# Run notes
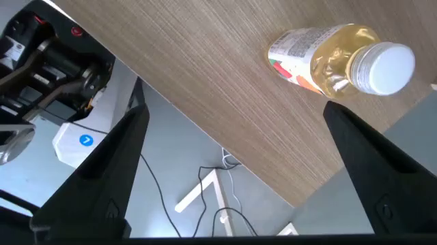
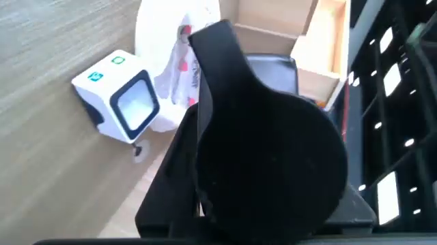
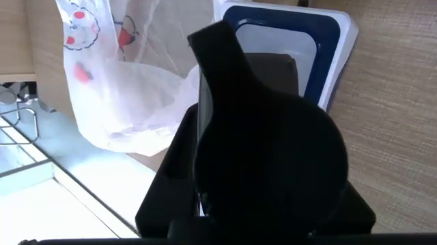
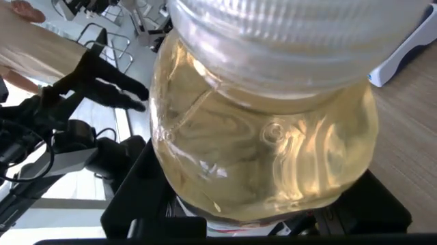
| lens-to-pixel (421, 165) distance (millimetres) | 309 |
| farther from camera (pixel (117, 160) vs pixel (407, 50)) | pixel (117, 160) |
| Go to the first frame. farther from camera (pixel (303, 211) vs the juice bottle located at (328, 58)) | pixel (303, 211) |
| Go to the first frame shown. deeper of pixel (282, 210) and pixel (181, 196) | pixel (282, 210) |
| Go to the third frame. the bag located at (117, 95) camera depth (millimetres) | 295 |
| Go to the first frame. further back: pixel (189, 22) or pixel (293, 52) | pixel (189, 22) |
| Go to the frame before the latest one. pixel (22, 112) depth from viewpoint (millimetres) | 2610 |
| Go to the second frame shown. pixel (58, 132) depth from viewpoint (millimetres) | 305 |
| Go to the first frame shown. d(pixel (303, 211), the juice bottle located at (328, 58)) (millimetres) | 1607 |
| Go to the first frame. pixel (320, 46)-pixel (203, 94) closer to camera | pixel (320, 46) |
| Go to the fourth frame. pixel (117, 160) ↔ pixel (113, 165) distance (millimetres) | 14 |
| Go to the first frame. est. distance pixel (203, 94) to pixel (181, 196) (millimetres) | 1119 |
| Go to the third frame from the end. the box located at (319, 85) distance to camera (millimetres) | 853 |
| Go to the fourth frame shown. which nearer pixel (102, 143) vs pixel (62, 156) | pixel (62, 156) |
